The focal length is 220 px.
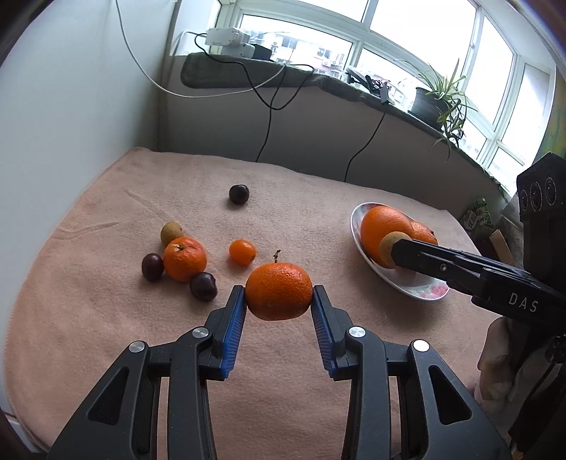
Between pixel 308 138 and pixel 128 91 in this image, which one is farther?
pixel 308 138

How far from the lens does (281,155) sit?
1.653 ft

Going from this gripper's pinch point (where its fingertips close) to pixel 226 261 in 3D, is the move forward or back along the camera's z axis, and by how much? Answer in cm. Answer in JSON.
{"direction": "forward", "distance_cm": 8.6}

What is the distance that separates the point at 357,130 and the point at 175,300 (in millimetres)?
523

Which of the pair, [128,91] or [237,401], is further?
[128,91]

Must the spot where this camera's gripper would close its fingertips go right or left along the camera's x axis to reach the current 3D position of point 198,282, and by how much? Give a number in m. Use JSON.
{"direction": "left", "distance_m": 0.067}

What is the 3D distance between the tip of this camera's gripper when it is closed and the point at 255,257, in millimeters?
101

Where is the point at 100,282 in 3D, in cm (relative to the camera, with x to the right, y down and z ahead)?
(-16.8, 4.4, 15.1)

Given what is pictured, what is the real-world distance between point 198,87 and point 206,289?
444 mm

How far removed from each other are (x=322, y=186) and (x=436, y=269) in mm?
293

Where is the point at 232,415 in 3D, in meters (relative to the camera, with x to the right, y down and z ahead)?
(-0.033, 0.126, 0.111)

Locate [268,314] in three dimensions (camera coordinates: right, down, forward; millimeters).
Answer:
(-5, 40, 105)

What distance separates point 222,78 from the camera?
0.369m

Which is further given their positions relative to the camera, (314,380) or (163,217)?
(163,217)

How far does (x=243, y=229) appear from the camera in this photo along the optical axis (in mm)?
254

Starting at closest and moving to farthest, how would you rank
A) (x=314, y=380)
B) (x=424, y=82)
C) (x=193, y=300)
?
(x=314, y=380)
(x=193, y=300)
(x=424, y=82)

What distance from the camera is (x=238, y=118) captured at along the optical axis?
1.432 feet

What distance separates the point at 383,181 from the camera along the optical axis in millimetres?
577

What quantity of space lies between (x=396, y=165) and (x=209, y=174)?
51.2 centimetres

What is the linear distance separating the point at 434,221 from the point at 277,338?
18.37 inches

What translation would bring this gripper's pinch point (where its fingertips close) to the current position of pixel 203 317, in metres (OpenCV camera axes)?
(-0.062, 0.033, 0.033)

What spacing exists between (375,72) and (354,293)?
53.61 inches

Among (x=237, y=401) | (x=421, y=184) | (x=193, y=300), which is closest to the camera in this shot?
(x=237, y=401)

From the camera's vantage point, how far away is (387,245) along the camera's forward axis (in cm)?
13.9

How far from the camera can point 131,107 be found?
277 mm

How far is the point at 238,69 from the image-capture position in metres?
0.360

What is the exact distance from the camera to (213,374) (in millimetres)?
64
